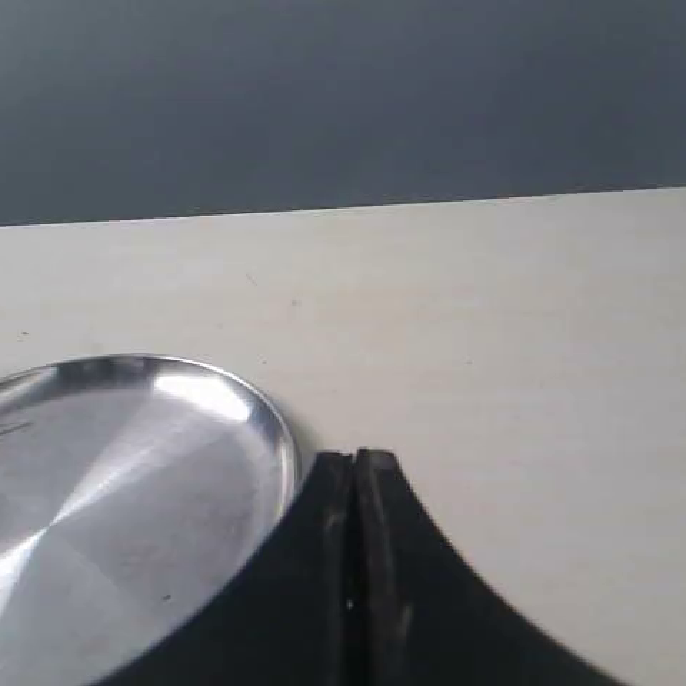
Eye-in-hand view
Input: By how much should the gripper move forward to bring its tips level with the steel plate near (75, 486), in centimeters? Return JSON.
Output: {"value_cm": 22.4}
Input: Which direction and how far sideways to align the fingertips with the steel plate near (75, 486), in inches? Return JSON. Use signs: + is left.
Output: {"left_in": 5.8}
